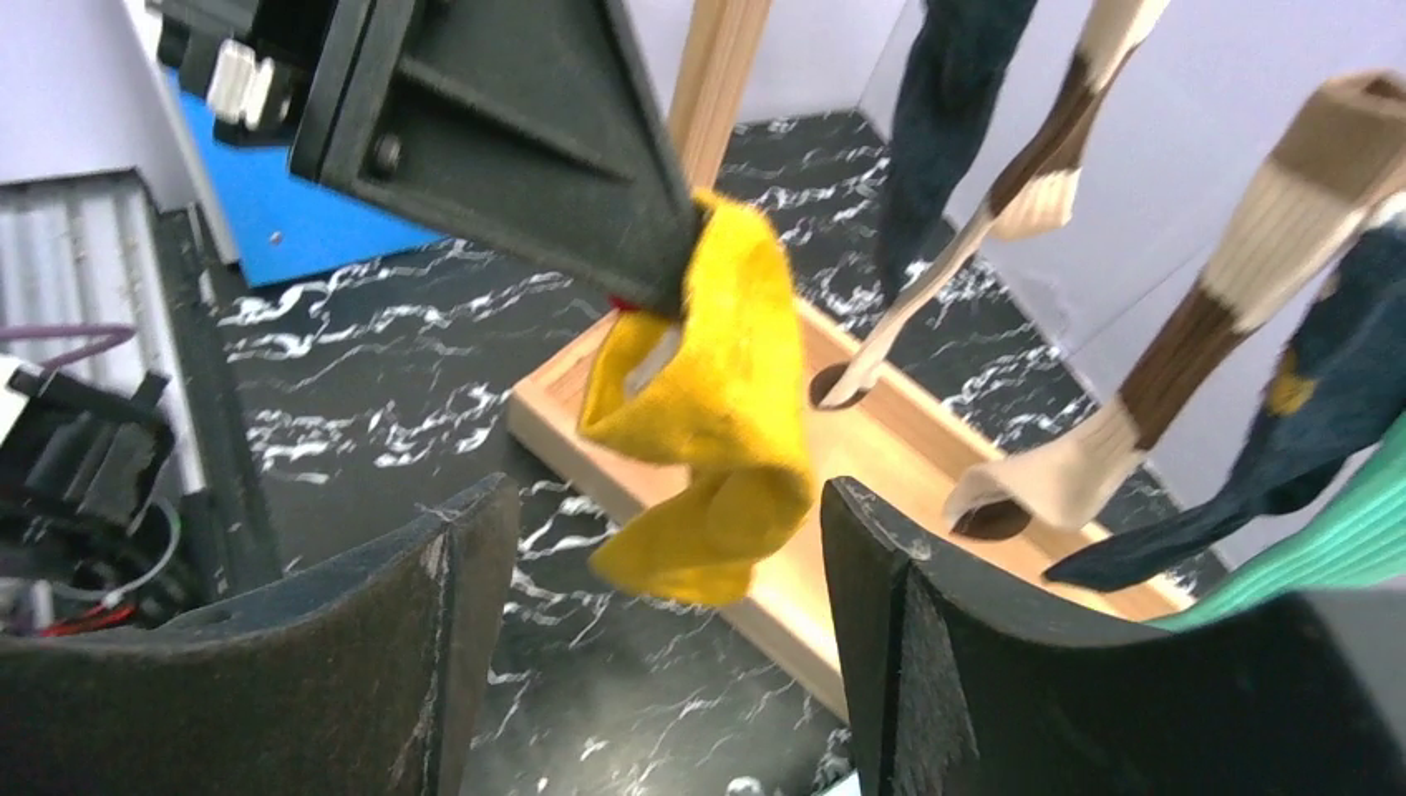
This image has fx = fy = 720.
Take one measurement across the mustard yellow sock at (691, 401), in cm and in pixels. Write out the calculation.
Actual size ≈ 5.3 cm
Opposite edges: (582, 411), (804, 391)
Size in the image = √((804 - 582)² + (411 - 391)²) = 223 px
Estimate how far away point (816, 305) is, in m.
0.678
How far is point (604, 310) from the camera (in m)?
0.612
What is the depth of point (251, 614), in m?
0.075
